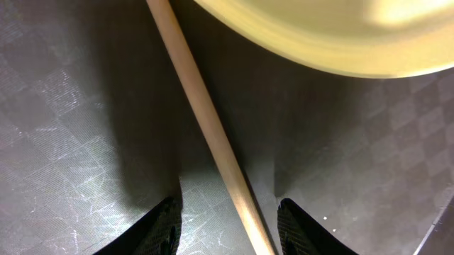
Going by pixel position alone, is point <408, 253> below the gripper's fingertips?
yes
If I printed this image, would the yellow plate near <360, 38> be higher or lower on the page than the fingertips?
higher
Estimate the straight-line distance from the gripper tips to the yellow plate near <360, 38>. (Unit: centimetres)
8.3 centimetres
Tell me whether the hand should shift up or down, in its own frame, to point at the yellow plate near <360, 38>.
up
